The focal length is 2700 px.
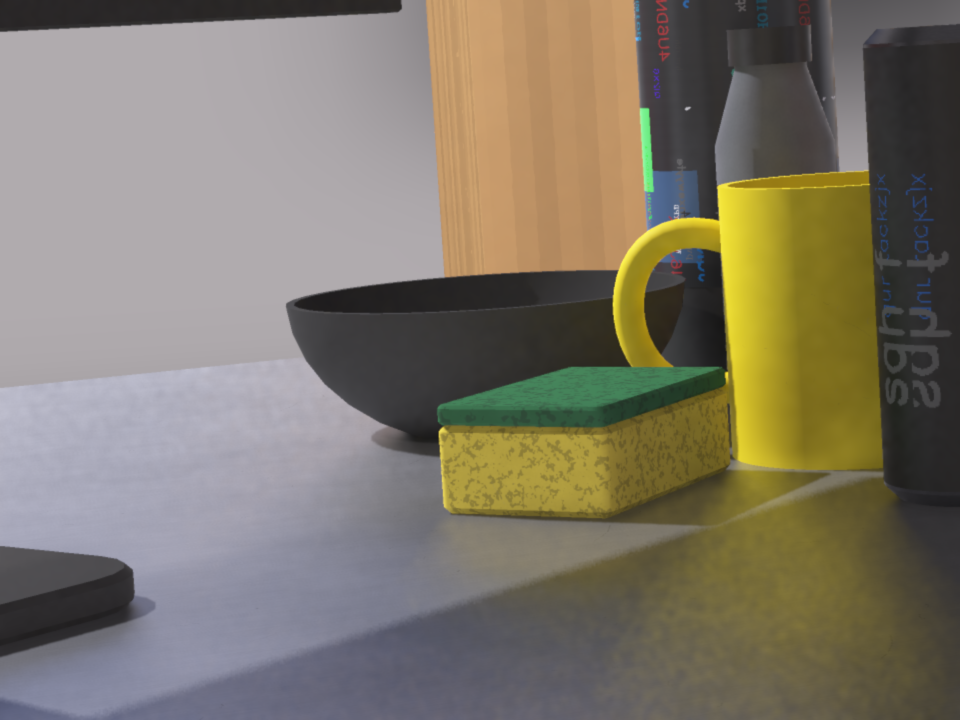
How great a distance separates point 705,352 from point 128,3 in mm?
324

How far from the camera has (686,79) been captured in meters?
1.021

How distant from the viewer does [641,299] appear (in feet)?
2.881

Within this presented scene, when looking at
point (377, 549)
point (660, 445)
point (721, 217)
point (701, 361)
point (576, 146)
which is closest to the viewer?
point (377, 549)

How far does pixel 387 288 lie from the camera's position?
3.386 ft

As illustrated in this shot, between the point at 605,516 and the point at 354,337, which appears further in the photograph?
the point at 354,337

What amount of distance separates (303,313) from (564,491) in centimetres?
19.2

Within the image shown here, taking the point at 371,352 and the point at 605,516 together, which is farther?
the point at 371,352

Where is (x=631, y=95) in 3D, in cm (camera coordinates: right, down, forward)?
(18.7, -32.7, 334.2)

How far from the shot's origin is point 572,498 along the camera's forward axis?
77.7 centimetres

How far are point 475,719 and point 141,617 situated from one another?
5.95 inches

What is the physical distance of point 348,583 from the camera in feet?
2.310

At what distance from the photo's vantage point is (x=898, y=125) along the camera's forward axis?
747 millimetres

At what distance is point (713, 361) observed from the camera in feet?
3.383

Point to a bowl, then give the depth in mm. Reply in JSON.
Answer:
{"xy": [466, 344], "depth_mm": 907}

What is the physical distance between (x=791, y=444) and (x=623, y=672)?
265 millimetres

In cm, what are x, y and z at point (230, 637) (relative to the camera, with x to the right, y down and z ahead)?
(-6.0, 6.7, 64.7)

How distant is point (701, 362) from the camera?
1.034m
